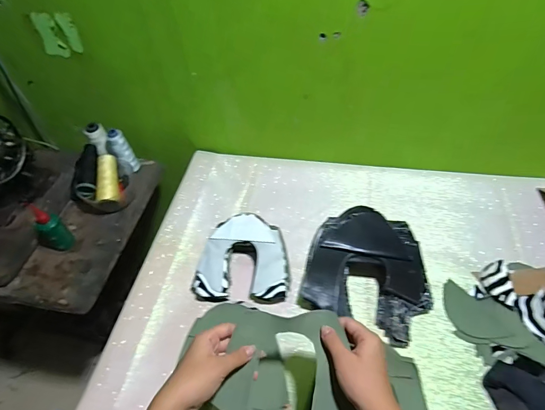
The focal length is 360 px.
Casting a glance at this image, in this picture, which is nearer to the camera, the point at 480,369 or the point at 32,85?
the point at 480,369

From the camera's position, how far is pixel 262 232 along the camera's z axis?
64.5 centimetres

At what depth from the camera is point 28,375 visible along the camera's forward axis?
4.260 ft

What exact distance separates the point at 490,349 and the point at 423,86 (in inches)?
17.97

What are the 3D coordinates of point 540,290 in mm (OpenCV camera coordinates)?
(430, 137, 572)

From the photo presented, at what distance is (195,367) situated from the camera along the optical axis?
0.387m

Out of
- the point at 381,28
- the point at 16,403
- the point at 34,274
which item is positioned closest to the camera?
the point at 381,28

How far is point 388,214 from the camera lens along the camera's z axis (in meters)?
0.715

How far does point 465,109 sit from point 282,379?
1.947 feet

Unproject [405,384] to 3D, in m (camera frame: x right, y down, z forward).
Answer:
(0.184, 0.247, 0.493)

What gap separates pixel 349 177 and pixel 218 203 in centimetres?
28.9

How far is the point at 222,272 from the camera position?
2.045ft

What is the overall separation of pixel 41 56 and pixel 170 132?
0.995ft

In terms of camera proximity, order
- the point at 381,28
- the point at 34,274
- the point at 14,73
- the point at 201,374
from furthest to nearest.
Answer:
the point at 14,73 > the point at 34,274 > the point at 381,28 > the point at 201,374

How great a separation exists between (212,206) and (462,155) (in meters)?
0.538

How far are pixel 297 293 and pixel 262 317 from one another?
101mm

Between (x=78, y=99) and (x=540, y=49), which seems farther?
(x=78, y=99)

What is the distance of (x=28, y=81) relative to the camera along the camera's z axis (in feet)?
2.664

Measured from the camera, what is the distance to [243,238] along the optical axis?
0.637 m

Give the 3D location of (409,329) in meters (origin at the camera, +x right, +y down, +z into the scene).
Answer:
(0.217, 0.197, 0.565)

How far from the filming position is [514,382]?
0.518 meters

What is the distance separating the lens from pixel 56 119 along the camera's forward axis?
88.8 centimetres

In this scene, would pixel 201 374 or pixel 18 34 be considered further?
pixel 18 34
